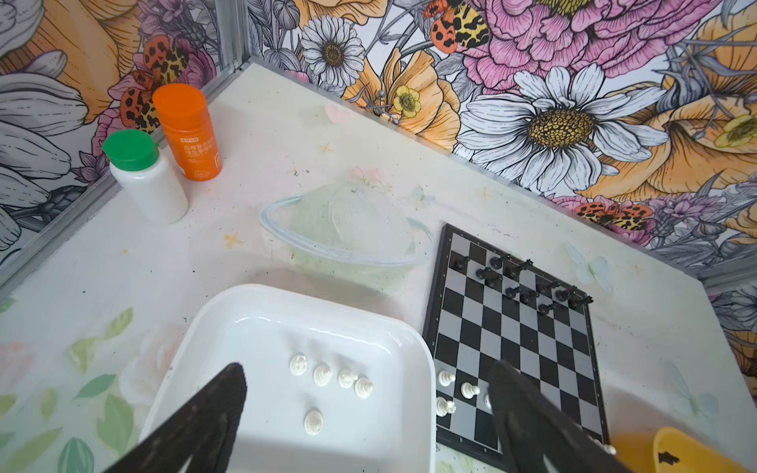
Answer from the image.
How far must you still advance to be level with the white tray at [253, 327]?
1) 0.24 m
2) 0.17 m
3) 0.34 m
2)
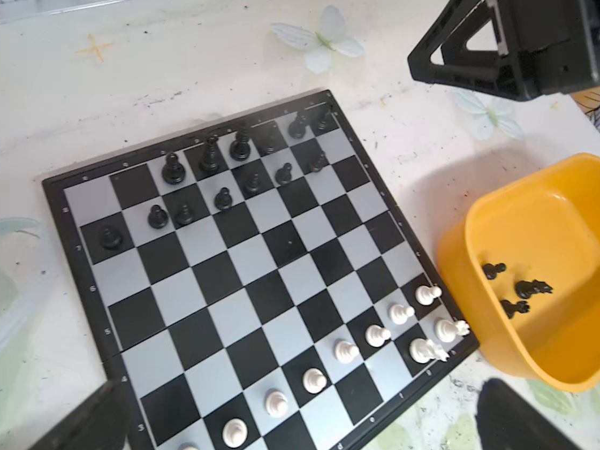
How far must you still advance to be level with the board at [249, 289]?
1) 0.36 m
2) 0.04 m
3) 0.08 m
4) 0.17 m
4)
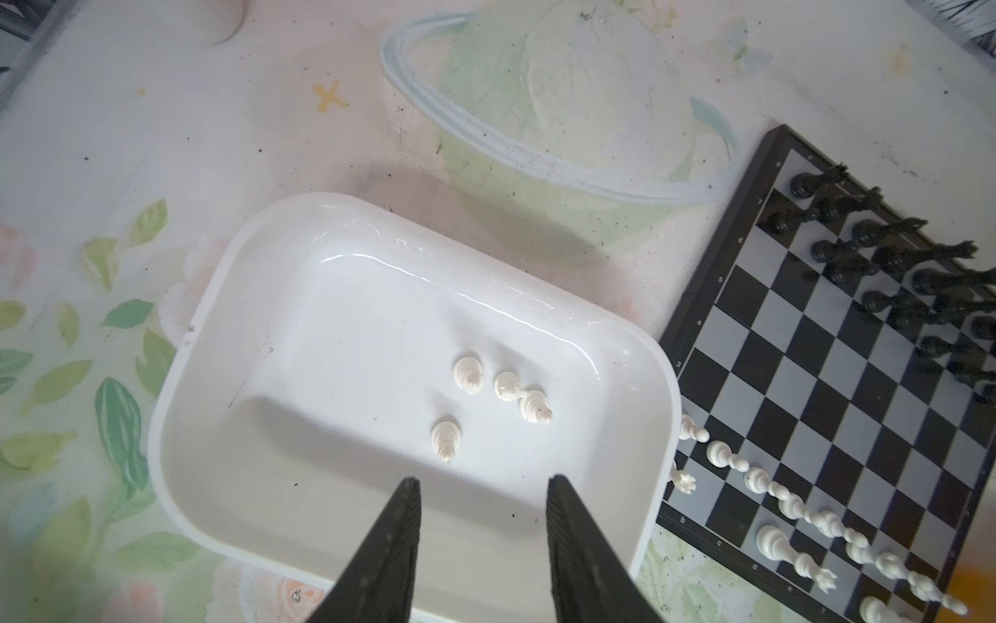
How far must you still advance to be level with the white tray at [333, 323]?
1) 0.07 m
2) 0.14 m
2)
